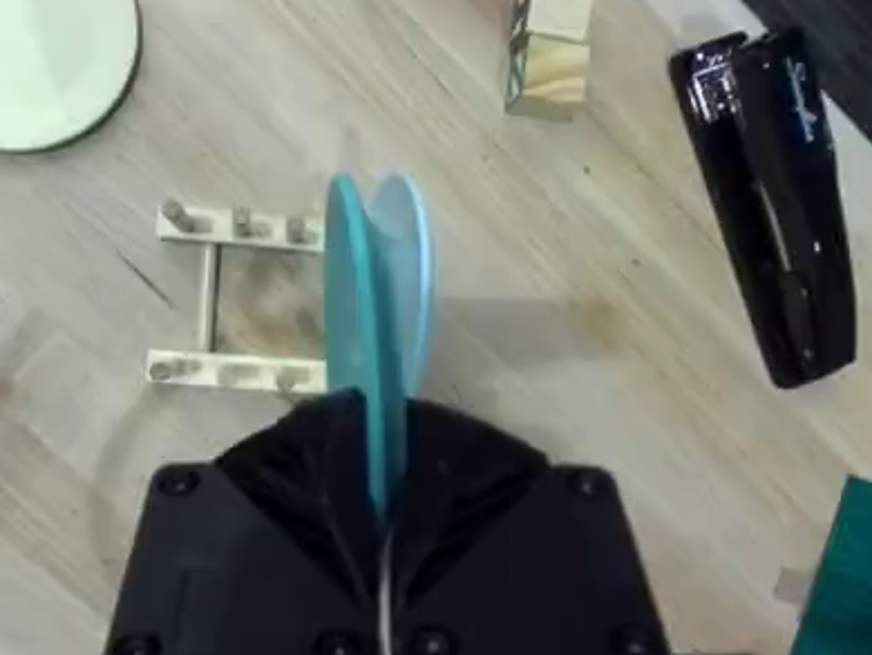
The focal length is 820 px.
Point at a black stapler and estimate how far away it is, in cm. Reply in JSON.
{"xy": [747, 81], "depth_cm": 37.7}
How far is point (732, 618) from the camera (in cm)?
44.0
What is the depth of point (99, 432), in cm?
39.3
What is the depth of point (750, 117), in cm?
38.4
